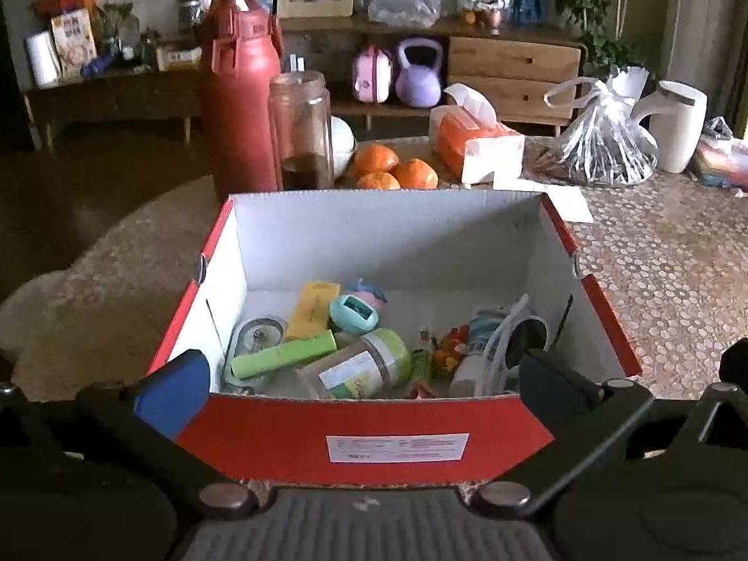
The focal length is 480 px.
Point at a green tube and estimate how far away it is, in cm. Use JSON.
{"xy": [284, 357], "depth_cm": 34.4}
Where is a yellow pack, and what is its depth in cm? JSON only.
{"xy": [314, 309], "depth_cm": 38.9}
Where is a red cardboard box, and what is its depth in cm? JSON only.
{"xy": [370, 443], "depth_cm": 25.2}
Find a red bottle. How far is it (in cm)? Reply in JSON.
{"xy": [242, 100], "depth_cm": 49.9}
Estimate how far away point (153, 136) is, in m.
2.066
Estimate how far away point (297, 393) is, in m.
0.346
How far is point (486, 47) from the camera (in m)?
1.583
